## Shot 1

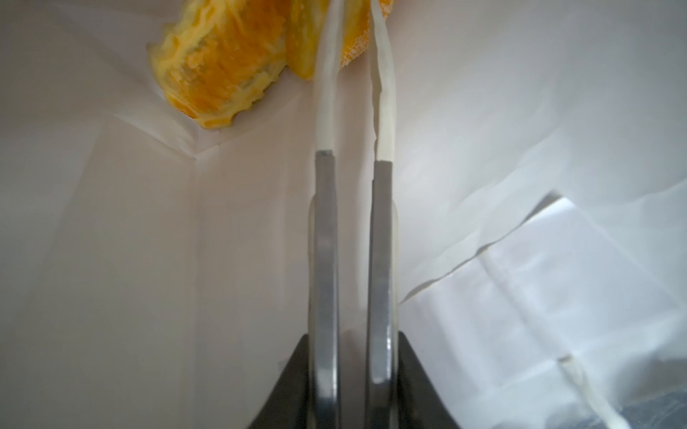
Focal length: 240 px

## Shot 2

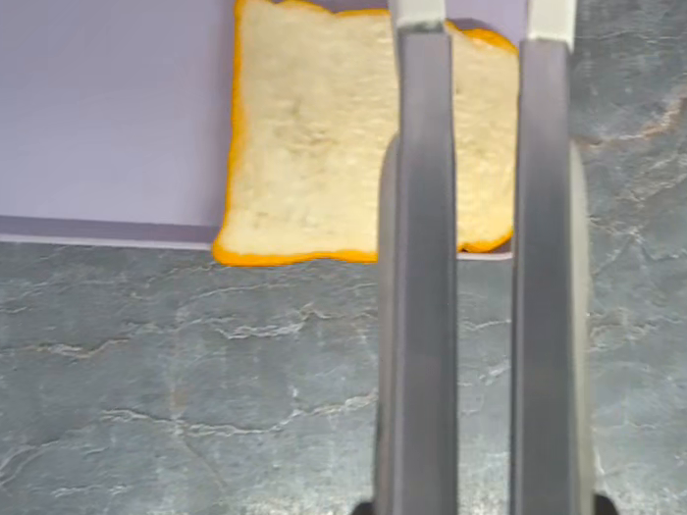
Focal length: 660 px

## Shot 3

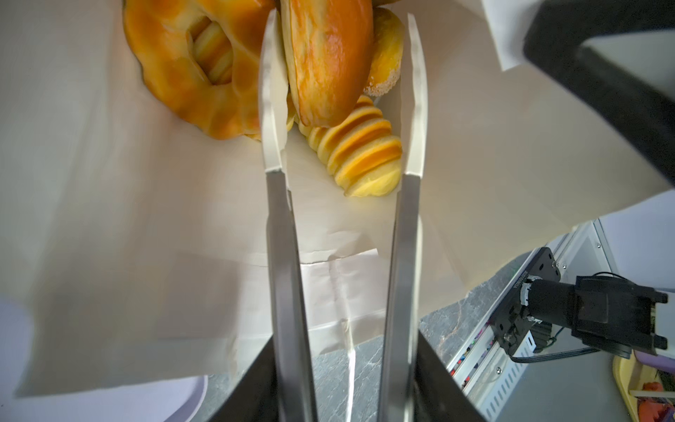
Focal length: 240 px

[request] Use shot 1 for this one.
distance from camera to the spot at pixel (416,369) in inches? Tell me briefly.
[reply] Approximately 2.7 inches.
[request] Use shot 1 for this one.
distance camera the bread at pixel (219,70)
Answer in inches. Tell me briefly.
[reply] I'd say 6.1 inches.
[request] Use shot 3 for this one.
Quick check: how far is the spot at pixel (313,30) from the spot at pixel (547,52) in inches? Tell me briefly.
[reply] Roughly 3.4 inches.
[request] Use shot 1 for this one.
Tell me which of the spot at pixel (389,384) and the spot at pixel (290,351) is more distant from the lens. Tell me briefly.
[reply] The spot at pixel (290,351), by depth.
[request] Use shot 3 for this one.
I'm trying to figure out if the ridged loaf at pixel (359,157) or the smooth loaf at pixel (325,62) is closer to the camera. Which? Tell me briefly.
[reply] The smooth loaf is nearer.
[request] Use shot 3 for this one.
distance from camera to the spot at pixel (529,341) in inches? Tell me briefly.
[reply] It's roughly 16.4 inches from the lens.
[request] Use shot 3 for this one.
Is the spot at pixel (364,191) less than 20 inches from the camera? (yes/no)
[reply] yes
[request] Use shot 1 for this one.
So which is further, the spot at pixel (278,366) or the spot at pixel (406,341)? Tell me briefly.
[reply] The spot at pixel (278,366), it's more distant.
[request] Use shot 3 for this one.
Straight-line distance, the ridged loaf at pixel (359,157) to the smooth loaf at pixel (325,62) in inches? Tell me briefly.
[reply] Roughly 2.8 inches in a straight line.
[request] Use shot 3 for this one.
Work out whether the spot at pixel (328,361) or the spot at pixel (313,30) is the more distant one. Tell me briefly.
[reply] The spot at pixel (328,361) is further away.
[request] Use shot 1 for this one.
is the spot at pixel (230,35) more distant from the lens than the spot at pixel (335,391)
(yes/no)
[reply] yes
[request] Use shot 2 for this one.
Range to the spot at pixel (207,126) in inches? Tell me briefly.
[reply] I'd estimate 12.2 inches.
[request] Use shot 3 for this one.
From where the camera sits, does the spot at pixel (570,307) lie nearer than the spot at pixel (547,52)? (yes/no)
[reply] no
